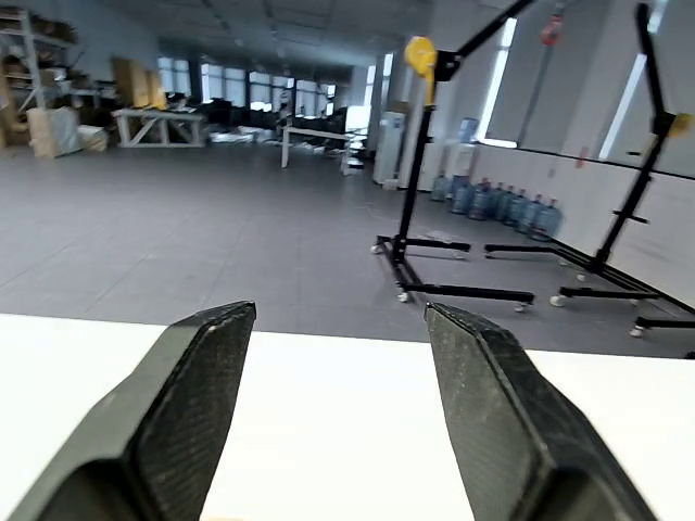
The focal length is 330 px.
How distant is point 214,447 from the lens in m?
0.074

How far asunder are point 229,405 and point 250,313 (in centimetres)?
2.5

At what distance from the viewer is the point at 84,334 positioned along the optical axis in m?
0.306

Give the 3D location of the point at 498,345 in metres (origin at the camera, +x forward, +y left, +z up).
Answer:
(0.068, -0.031, -0.013)

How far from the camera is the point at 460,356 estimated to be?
77 mm

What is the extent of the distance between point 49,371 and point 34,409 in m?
0.040

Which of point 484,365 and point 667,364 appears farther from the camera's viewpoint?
point 667,364

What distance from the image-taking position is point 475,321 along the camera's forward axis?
0.077m

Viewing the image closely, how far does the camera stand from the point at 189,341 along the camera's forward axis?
2.65 inches

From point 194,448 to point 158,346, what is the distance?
2.2cm

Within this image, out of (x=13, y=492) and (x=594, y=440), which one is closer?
(x=594, y=440)

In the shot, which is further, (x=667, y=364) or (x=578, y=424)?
(x=667, y=364)

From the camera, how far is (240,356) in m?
0.090

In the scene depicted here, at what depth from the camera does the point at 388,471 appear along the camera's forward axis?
0.772ft

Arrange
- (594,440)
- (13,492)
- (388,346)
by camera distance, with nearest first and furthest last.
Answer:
1. (594,440)
2. (13,492)
3. (388,346)

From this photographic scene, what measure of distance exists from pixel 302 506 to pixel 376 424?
0.084 meters

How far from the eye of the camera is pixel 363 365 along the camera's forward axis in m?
0.328

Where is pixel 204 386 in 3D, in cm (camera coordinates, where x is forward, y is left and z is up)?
(6.9, 3.0, -2.1)

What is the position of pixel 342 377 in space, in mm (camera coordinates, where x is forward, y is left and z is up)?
(310, 5, -88)

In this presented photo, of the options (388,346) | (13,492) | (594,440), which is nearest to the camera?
(594,440)

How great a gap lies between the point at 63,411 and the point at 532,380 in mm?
304

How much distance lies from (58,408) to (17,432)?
0.026 meters

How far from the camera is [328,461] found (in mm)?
234
